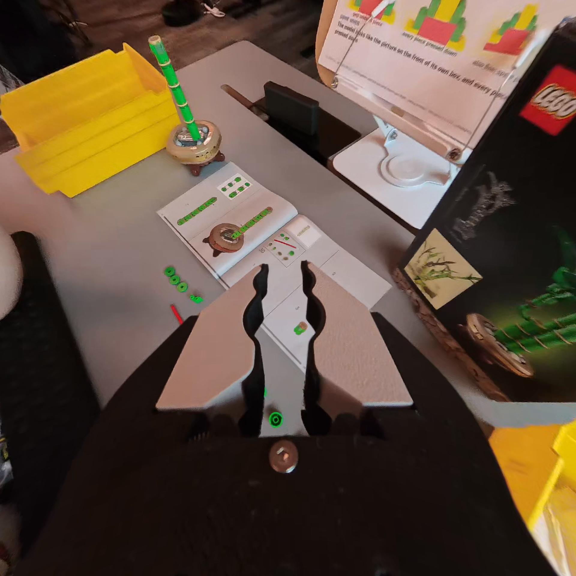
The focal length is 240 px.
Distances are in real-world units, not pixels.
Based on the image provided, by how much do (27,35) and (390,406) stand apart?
2164mm

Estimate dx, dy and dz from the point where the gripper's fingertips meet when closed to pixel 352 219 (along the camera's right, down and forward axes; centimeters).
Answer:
(11.0, -10.1, 24.9)

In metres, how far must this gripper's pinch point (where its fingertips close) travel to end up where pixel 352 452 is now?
0.114

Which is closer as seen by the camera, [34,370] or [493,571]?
[493,571]

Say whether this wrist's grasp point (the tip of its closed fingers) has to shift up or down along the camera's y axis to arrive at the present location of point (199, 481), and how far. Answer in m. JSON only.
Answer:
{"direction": "down", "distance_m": 0.050}

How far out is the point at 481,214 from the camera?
0.194 m

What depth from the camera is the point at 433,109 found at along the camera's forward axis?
26.4 cm

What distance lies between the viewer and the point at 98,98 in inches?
21.21

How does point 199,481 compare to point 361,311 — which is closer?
point 199,481

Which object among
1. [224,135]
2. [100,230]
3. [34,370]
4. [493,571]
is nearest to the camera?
[493,571]

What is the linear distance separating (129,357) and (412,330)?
0.390 metres

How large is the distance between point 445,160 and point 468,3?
0.793 ft

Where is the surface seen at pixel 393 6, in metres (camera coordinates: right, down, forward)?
(0.114, -0.302, 0.259)

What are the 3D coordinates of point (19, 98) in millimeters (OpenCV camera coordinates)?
(-527, -371, 473)

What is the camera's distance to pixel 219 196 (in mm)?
447

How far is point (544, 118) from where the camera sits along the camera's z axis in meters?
0.138

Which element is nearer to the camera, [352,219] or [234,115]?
[352,219]

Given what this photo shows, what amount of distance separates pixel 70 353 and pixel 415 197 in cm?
57.3

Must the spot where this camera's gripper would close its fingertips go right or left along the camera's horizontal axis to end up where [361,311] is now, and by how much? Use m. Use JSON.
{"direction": "right", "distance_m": 0.031}

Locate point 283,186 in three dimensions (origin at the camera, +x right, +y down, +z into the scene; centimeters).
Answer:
(-0.9, -18.7, 44.6)

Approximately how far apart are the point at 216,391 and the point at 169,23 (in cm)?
368.2

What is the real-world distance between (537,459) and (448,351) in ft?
0.412

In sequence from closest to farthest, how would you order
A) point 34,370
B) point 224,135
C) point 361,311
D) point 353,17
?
point 361,311
point 353,17
point 34,370
point 224,135

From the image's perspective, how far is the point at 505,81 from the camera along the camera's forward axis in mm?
207

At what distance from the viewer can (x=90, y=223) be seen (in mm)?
447

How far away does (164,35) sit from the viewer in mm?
2316

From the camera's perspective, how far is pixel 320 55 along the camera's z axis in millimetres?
335
